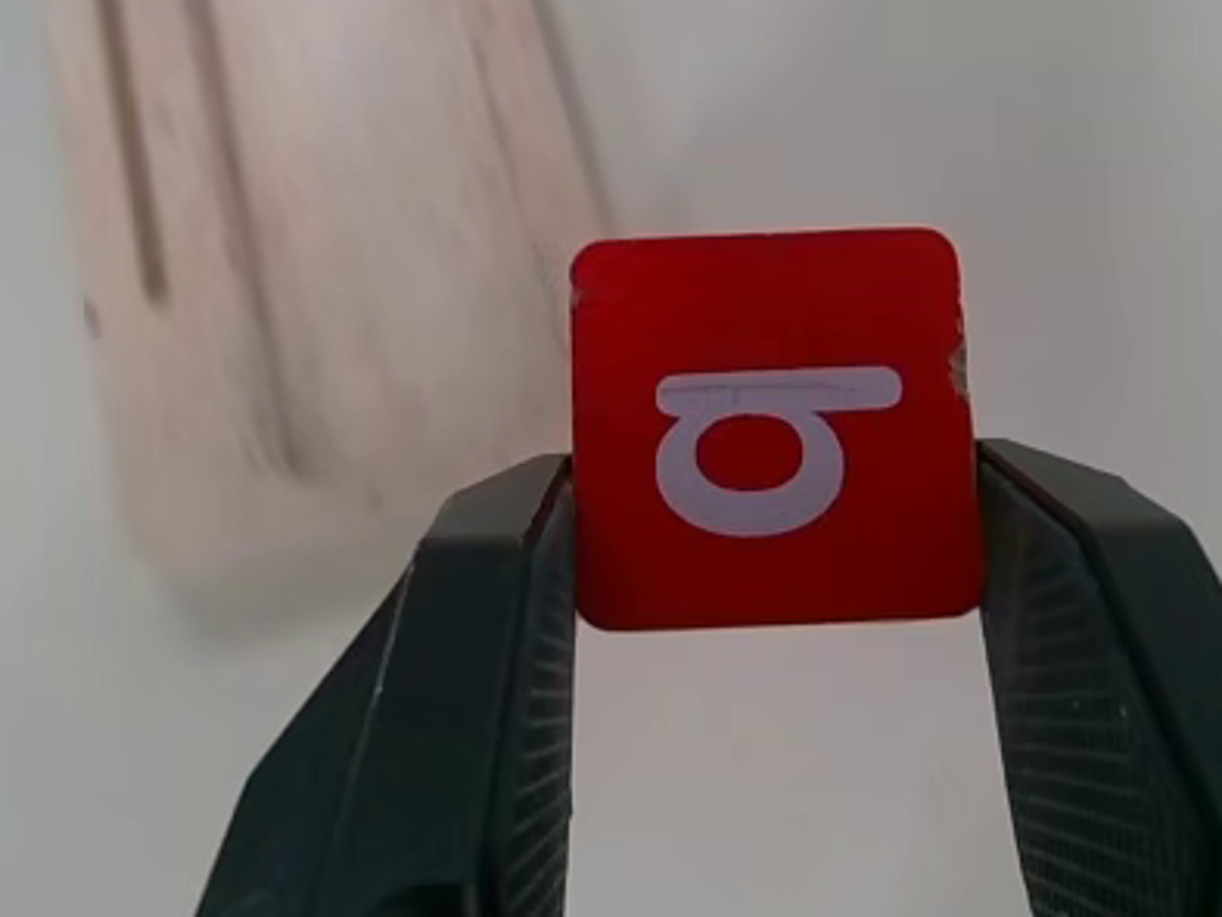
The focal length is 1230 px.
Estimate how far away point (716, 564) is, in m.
0.10
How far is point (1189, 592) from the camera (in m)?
0.07
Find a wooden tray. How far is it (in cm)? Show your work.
Pixel: (340, 203)
Endpoints: (62, 120), (548, 51)
Size in the image = sqrt((548 - 62)^2 + (120 - 51)^2) = 491 px
Physical size: about 6.7 cm
Depth = focal length * physical size / size in the image = 1230 * 6.7 / 491 = 16.8 cm
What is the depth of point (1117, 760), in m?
0.07
